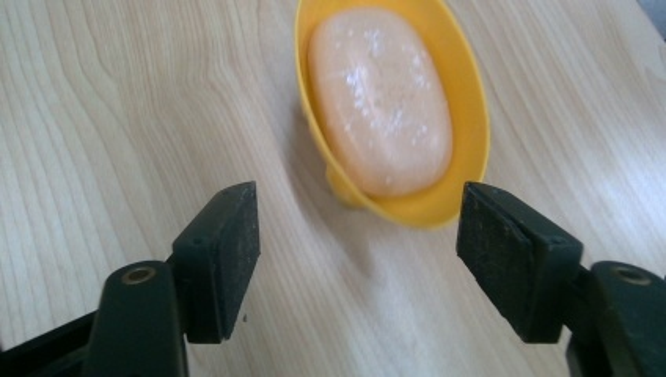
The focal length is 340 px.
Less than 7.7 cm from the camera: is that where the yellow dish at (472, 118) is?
no
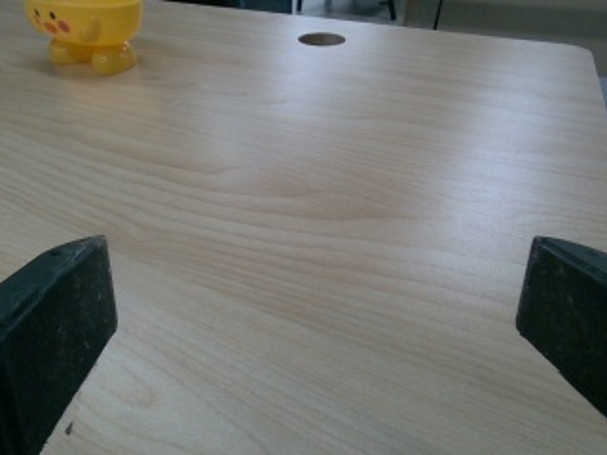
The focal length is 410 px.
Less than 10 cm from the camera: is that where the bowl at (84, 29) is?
no
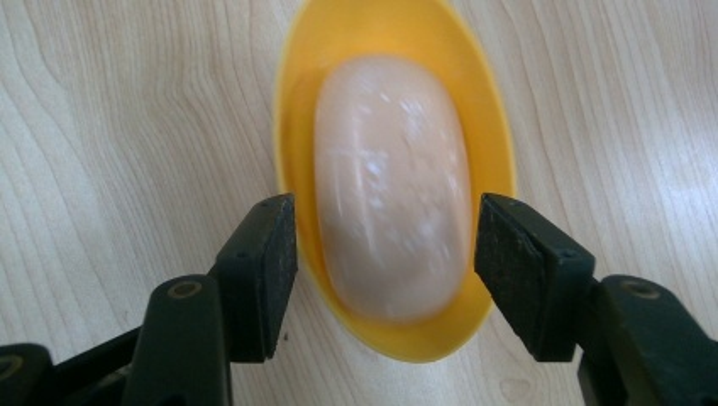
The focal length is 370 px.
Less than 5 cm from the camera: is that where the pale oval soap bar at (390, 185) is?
no
